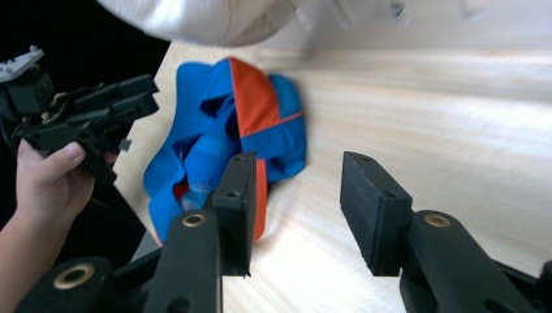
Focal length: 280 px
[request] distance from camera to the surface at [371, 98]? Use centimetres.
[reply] 20.2
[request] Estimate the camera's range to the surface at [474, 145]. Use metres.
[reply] 0.151
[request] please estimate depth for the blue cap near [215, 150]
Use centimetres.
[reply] 24.7
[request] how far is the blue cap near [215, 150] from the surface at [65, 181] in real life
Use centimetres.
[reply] 18.5
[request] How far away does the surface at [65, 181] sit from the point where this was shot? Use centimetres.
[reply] 30.2
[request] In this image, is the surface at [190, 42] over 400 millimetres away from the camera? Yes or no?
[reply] no
